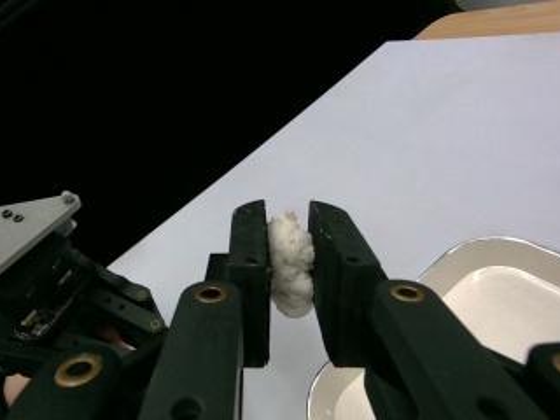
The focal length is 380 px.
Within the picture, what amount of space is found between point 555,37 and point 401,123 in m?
0.15

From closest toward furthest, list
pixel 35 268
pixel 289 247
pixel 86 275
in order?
pixel 289 247, pixel 35 268, pixel 86 275

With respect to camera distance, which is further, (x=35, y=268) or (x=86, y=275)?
(x=86, y=275)

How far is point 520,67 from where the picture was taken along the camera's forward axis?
350 mm

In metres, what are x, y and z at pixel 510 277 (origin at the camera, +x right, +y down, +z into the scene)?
(0.124, 0.036, 0.213)

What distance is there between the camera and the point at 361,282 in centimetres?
7.7

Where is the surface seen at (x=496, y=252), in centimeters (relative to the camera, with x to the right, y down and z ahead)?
(11.9, 2.4, 21.6)

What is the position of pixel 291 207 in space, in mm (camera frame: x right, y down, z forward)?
(11, -3, 374)

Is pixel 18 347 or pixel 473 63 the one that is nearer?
pixel 18 347

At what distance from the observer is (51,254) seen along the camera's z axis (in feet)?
0.52

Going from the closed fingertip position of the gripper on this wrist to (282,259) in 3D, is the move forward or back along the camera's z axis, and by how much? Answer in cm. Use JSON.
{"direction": "back", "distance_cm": 1.8}

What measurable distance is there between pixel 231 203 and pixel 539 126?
29.6 cm

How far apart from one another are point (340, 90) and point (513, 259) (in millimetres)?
367

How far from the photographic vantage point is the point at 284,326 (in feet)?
0.89

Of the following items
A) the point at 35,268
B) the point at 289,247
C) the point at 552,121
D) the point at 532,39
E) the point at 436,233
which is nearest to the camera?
the point at 289,247

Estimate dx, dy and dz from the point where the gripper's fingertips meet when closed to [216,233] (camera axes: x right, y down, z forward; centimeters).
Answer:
(-7.1, 1.9, 29.7)

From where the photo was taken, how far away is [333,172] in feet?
1.25

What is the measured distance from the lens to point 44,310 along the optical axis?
0.17 metres

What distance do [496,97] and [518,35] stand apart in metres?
0.10

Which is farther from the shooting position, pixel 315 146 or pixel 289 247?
pixel 315 146

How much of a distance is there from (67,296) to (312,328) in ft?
0.50

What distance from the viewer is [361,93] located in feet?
1.58

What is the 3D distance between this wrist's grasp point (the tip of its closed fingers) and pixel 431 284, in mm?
143

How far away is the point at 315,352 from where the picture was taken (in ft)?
0.79

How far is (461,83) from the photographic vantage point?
382 millimetres

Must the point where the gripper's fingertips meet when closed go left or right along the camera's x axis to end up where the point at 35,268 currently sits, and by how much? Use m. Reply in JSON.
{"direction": "left", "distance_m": 0.104}
